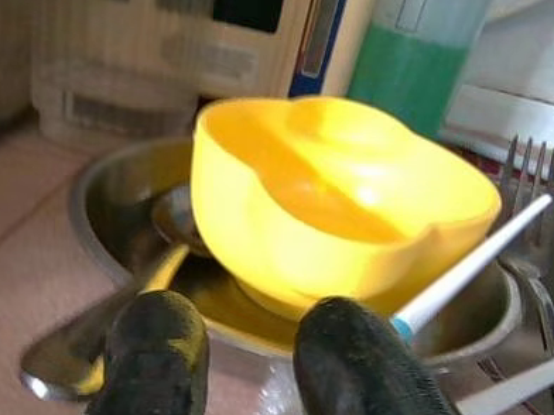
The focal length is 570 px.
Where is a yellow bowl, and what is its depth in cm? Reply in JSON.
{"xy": [321, 199], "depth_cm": 24.8}
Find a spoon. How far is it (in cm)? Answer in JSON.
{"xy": [64, 362], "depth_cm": 12.5}
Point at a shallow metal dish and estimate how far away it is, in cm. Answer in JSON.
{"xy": [115, 192], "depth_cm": 22.6}
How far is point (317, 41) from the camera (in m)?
0.320
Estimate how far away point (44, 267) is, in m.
0.213
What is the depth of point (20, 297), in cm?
19.6
